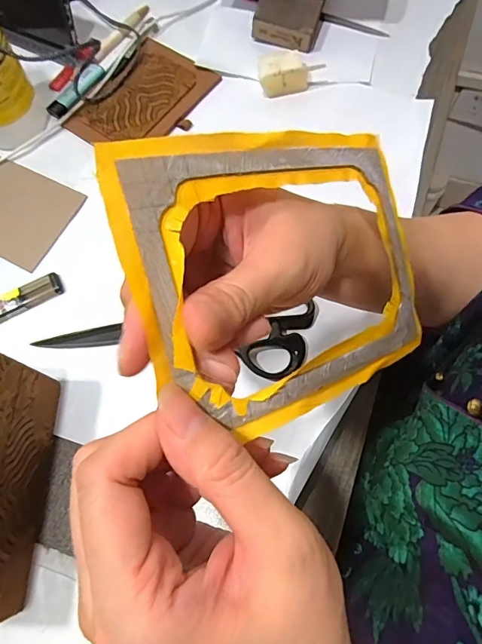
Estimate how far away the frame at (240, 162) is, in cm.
17.8
